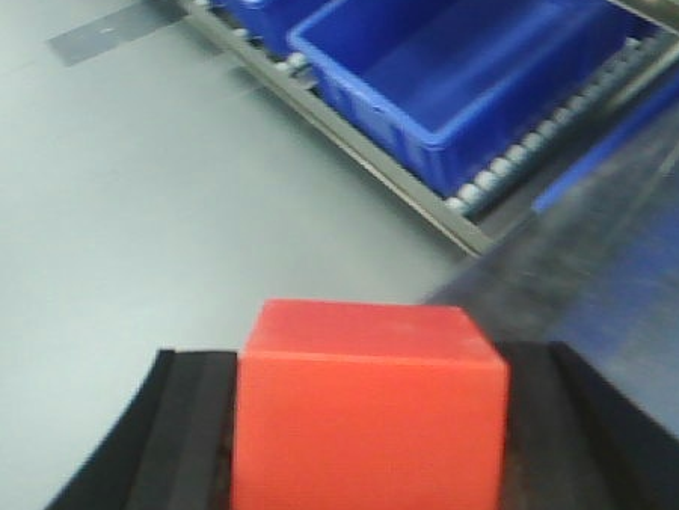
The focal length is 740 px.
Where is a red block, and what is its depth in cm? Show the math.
Pixel: (368, 442)
Opposite edges: (235, 440), (501, 451)
Size in the image = sqrt((501 - 235)^2 + (451 - 440)^2) = 266 px
Physical size ≈ 3.4 cm
Depth = focal length * physical size / size in the image = 740 * 3.4 / 266 = 9.5 cm
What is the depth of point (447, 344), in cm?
10.3
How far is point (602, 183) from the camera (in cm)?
36.8
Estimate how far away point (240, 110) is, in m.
1.491
